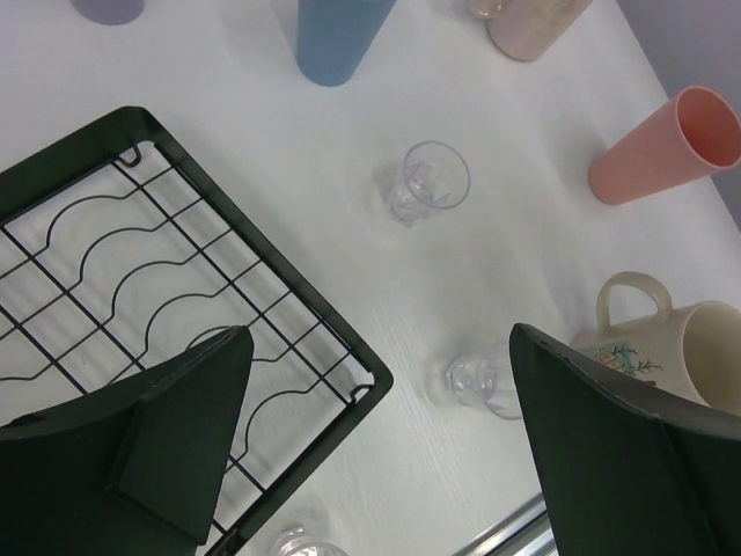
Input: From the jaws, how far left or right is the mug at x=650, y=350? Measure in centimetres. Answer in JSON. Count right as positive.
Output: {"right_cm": 22.1}
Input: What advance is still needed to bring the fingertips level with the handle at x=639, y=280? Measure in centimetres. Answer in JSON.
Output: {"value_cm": 16.1}
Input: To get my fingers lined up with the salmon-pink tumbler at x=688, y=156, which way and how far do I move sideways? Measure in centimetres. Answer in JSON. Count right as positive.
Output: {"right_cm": 28.7}
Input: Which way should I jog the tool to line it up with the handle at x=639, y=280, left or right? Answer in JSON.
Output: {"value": "right"}
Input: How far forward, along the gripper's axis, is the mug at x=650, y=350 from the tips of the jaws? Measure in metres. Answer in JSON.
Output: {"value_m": 0.112}
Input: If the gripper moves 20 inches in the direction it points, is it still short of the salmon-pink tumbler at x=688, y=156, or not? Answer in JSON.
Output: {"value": false}
